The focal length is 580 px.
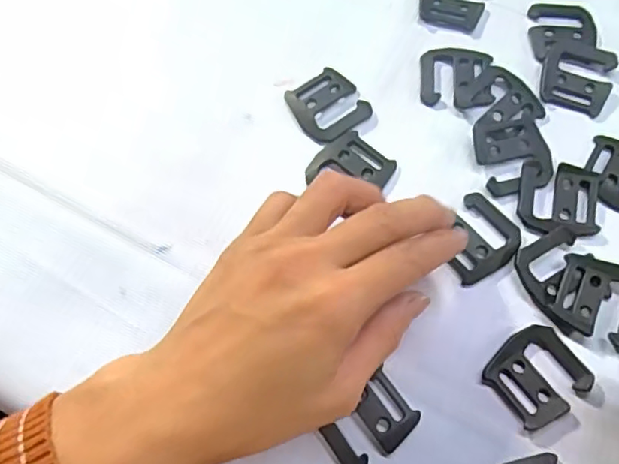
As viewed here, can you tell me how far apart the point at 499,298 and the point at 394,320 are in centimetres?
6.3

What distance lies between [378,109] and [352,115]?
15 millimetres

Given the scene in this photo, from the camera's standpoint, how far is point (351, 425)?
0.24m

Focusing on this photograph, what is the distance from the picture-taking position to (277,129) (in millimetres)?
304

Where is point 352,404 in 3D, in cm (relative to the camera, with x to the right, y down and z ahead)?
(1.7, 6.6, 22.1)

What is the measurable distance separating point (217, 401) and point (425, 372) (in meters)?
0.10

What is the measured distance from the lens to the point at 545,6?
32.6cm

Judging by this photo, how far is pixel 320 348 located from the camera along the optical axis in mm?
199

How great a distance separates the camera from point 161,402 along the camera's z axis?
0.20 meters

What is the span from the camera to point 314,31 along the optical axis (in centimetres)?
33.2

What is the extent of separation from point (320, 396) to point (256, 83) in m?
0.18

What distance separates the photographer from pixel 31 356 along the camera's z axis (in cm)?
26.9

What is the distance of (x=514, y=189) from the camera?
284mm

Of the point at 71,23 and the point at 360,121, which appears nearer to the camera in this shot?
the point at 360,121

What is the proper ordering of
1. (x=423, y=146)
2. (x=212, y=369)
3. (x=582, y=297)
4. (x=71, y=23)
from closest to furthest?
(x=212, y=369)
(x=582, y=297)
(x=423, y=146)
(x=71, y=23)

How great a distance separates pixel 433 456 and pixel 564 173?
150mm

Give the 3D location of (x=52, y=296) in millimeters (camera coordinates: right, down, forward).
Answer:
(-121, 30, 273)

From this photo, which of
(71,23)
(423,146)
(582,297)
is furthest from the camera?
(71,23)

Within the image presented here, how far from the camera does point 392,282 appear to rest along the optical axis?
21.8 cm

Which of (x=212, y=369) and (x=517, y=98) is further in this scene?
(x=517, y=98)

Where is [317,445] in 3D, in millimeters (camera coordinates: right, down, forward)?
(3, 90, 243)

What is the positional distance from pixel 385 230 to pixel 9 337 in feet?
0.60

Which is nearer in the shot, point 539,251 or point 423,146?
point 539,251
